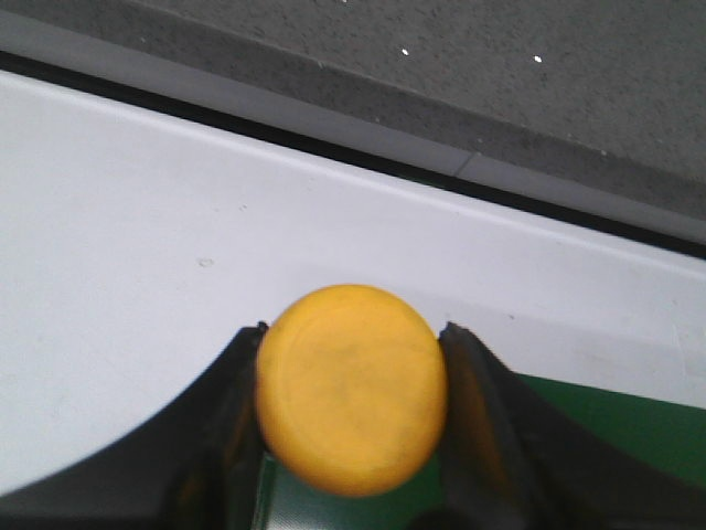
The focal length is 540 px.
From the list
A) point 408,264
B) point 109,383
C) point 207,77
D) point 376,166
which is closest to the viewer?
point 109,383

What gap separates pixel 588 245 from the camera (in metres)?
0.478

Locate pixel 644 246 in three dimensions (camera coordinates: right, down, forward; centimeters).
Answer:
(26.7, 0.6, 49.9)

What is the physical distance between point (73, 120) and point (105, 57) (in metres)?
0.050

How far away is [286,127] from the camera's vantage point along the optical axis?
1.400 feet

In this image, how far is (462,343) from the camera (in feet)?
0.348

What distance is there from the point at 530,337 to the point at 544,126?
157 mm

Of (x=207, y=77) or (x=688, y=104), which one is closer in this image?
(x=207, y=77)

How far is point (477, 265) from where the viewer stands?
17.02 inches

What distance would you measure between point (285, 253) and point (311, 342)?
0.285 metres

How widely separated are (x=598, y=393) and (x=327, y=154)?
0.263m

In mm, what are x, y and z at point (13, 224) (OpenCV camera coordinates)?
(-212, -10, 340)

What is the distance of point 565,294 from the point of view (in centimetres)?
44.4

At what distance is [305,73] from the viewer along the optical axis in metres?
0.361

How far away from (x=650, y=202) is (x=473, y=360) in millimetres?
413

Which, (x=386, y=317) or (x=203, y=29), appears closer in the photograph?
(x=386, y=317)

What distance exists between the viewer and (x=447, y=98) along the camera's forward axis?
0.373 metres

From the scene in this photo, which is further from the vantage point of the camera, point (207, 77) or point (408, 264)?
point (408, 264)

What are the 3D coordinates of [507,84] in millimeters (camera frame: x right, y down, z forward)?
(114, -115, 401)

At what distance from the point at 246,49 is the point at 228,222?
0.386 ft

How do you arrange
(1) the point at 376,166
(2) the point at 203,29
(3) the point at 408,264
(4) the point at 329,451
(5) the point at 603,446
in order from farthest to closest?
(1) the point at 376,166, (3) the point at 408,264, (2) the point at 203,29, (4) the point at 329,451, (5) the point at 603,446

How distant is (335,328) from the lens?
107mm

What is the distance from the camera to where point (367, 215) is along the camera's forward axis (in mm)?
424
